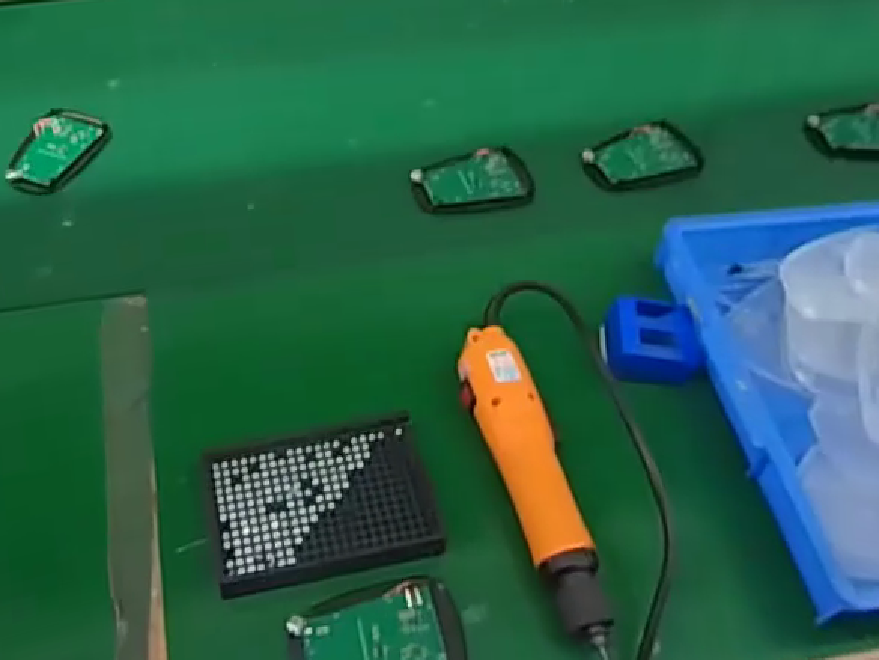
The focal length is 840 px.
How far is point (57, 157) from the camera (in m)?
0.726
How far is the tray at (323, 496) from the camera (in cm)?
51.9
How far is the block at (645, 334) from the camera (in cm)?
58.1
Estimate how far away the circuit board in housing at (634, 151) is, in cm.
71.8
